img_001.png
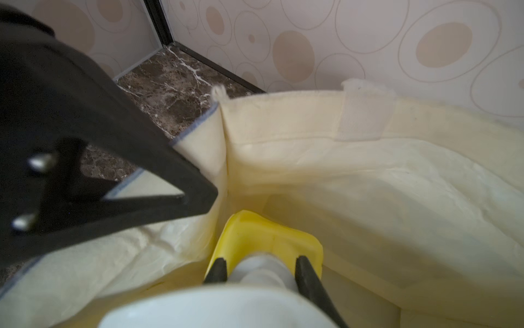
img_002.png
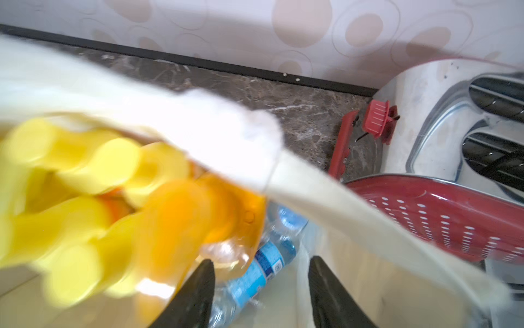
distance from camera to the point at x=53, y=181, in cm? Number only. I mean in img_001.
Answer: 6.3
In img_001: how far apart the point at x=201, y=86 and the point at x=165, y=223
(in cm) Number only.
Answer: 46.1
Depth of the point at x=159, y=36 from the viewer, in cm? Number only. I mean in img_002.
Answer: 40.5
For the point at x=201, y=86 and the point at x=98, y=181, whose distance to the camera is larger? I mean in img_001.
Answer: point at x=201, y=86
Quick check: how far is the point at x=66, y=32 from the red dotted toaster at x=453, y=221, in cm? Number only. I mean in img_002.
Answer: 78.6
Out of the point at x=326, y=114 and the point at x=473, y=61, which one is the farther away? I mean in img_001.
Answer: point at x=473, y=61
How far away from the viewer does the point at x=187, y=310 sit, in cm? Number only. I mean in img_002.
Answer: 6.5
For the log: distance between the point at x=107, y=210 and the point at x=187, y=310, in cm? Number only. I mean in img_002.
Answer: 12.6
